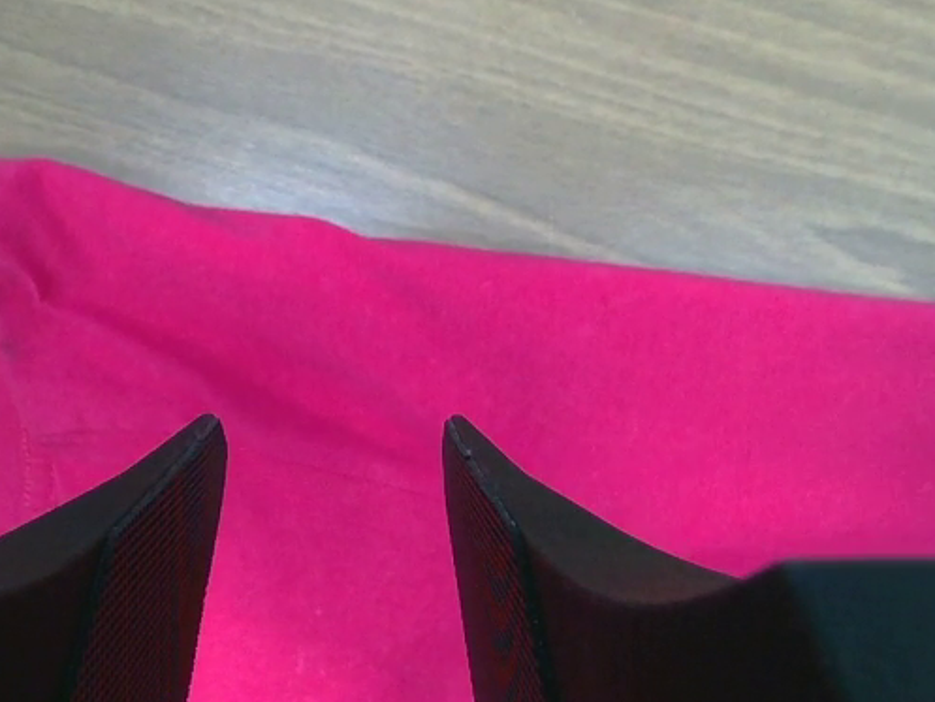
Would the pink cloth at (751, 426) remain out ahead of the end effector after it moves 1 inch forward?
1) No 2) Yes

2) Yes

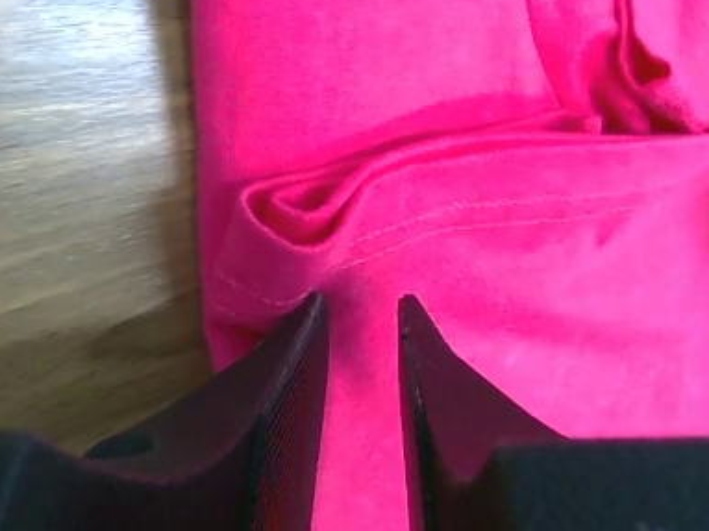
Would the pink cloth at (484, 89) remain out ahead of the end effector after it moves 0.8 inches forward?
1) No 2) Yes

2) Yes

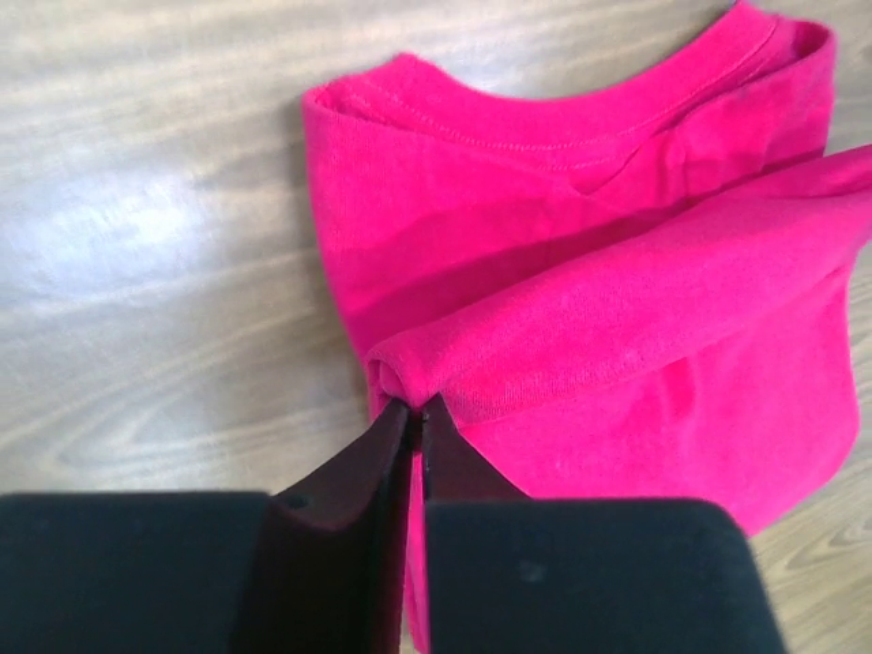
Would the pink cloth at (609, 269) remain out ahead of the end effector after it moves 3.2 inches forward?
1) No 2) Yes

1) No

